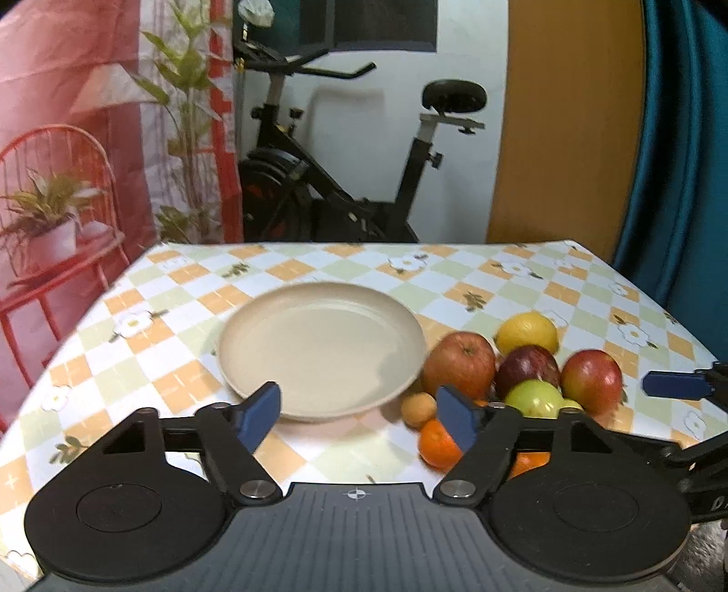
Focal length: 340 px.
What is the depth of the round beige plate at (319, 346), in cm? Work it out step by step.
True size: about 18.8 cm
Edge pixels: (222, 374), (420, 326)
Size in the image = sqrt((420 - 222)^2 + (374 - 326)^2) = 204 px
Depth = focal length * true size / size in the image = 340 * 18.8 / 204 = 31.3 cm
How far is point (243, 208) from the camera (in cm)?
128.6
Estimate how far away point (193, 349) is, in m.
0.324
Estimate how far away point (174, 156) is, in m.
0.835
